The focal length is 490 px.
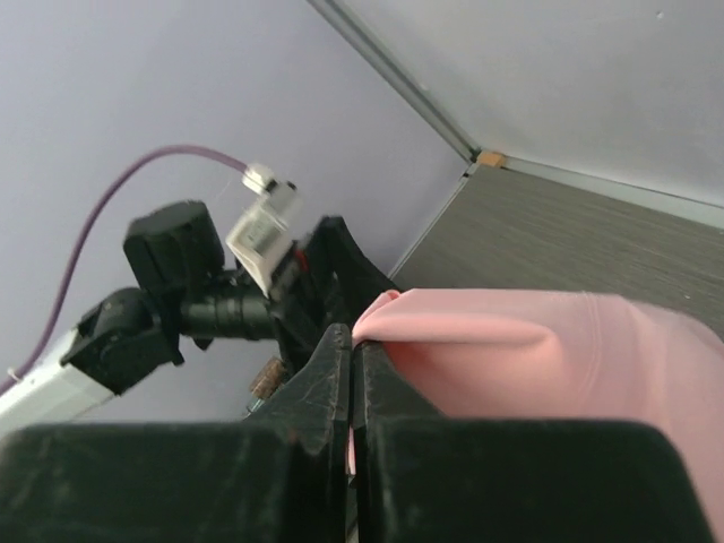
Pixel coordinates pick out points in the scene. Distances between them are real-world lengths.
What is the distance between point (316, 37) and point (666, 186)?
52.0cm

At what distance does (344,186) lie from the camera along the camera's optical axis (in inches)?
33.03

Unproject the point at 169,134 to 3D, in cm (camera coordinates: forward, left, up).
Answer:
(71.3, 28.0, 20.0)

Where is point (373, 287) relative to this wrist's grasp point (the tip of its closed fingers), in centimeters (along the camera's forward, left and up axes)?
(29.1, -1.3, 0.5)

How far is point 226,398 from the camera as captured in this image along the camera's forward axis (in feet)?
2.970

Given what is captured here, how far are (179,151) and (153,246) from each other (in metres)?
0.398

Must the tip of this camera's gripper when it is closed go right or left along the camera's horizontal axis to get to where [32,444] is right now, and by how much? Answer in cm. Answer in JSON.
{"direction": "left", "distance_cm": 2.1}

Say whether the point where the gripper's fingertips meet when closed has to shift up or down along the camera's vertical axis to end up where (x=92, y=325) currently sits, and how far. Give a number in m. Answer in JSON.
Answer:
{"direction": "down", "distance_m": 0.026}

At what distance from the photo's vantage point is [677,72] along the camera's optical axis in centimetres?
37.7

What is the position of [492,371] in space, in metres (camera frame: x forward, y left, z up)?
(0.142, -0.038, -0.029)

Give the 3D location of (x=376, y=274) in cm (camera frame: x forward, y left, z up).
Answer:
(43.8, -1.3, -0.3)

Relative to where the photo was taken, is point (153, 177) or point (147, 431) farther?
point (153, 177)

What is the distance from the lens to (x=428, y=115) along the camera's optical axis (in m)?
0.833

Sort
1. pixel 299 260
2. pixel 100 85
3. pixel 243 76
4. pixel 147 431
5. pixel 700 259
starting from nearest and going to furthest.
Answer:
pixel 147 431 < pixel 299 260 < pixel 700 259 < pixel 100 85 < pixel 243 76

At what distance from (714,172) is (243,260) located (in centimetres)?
43.7

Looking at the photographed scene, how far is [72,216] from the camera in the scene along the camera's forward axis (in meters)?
0.705

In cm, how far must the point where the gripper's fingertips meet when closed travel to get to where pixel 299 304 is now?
23.2

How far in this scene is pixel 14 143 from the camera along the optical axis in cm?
64.8

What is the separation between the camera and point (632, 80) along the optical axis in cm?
42.1

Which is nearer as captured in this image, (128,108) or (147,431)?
(147,431)

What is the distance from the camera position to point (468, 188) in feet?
2.669

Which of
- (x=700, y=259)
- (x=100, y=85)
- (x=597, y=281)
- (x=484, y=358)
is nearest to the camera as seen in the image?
(x=484, y=358)

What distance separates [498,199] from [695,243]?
30.1 centimetres

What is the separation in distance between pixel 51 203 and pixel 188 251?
439 millimetres

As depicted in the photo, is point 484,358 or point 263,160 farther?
point 263,160

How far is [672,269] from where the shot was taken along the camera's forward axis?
1.591 ft

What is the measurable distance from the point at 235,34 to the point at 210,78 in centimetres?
7.1
